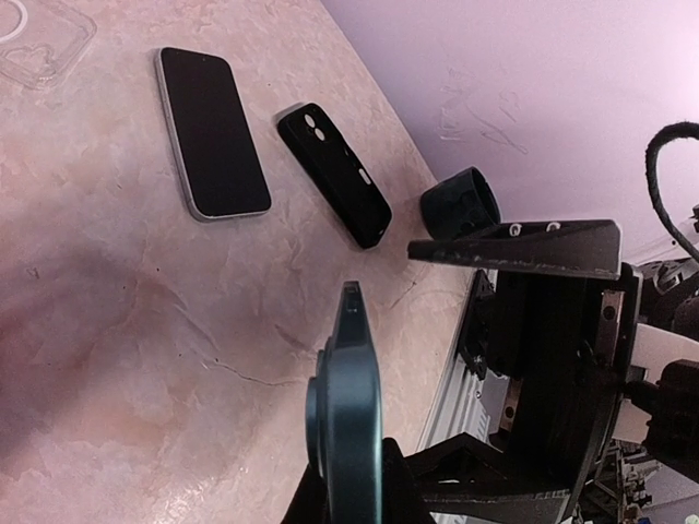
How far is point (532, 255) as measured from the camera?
0.116 meters

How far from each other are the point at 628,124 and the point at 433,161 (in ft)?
1.183

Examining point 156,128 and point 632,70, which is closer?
point 156,128

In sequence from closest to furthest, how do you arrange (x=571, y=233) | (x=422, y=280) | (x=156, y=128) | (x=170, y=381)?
1. (x=571, y=233)
2. (x=170, y=381)
3. (x=156, y=128)
4. (x=422, y=280)

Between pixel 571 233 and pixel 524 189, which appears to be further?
pixel 524 189

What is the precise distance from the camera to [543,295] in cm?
15.6

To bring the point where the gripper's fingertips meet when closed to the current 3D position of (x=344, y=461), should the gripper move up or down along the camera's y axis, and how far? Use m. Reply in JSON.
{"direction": "up", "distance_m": 0.019}

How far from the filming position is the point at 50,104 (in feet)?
0.551

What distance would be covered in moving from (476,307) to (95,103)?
50.5 centimetres

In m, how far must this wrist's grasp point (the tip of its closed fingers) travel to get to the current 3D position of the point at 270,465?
0.150

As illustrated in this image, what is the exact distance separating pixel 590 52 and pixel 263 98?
51.3 cm

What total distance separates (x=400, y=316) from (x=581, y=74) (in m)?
0.491

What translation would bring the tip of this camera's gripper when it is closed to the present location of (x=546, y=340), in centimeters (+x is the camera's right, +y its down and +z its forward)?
(8.4, -1.7, 5.7)

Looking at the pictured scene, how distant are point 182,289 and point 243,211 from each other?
0.075m

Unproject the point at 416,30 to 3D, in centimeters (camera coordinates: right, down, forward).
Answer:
(11.1, -39.1, 56.3)

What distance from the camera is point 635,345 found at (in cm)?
13.0

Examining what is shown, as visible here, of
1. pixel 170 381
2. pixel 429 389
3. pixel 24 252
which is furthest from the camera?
pixel 429 389

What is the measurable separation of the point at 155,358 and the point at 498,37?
0.633m

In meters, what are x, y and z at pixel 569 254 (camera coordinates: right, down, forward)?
(0.073, -0.003, 0.115)

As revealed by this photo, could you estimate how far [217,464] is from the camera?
0.188 m

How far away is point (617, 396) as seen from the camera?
0.126 m

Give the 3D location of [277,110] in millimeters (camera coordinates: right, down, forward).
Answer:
(-69, -143, 341)

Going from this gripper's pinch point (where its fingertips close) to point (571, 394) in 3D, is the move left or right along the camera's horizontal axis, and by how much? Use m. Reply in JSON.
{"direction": "right", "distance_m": 0.089}

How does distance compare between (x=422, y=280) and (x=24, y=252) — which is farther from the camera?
(x=422, y=280)

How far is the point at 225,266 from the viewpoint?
0.242 meters

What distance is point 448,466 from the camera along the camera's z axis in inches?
5.55

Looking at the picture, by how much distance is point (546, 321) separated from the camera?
6.03 inches
